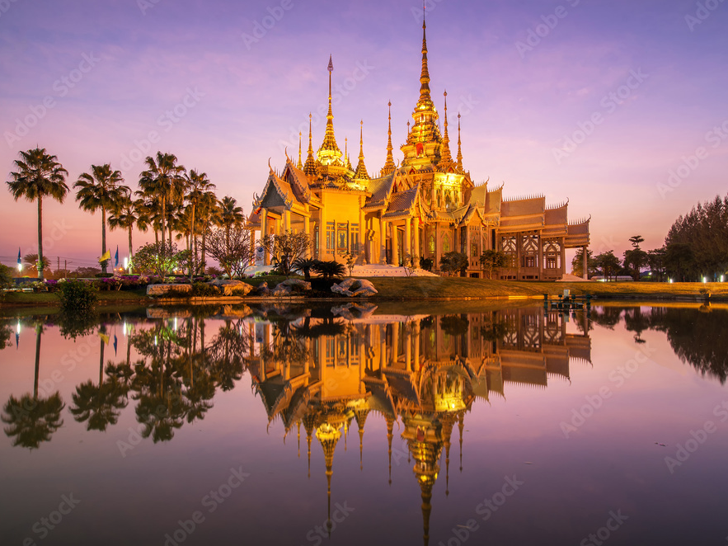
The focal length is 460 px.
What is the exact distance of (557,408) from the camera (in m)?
5.47

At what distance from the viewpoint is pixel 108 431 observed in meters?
4.55

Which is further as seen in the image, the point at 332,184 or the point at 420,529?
the point at 332,184

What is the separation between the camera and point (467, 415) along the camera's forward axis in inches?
202

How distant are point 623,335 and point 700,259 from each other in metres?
66.0

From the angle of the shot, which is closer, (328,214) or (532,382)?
(532,382)

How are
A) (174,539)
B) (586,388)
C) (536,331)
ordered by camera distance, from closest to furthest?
(174,539) → (586,388) → (536,331)

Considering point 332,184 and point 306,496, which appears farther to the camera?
point 332,184

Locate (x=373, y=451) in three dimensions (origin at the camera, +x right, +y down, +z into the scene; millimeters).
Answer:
(83, 1579, 4106)

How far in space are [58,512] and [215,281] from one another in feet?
89.3

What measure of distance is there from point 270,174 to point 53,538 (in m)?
36.3

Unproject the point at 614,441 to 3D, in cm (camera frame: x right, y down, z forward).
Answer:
(234, 157, 428)

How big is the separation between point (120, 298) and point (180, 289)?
10.3 feet

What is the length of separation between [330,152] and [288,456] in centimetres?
4531

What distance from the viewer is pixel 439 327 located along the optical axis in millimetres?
14576

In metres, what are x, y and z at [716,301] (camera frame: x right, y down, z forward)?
(25.49, 2.05, 33.06)

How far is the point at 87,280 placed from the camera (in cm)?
2848

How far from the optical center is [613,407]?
546 centimetres

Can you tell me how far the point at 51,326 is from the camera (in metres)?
14.3

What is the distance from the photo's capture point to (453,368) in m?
7.74

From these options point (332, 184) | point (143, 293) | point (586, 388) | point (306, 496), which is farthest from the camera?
point (332, 184)

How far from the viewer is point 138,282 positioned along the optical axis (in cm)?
2935

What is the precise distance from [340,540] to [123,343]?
30.4 feet
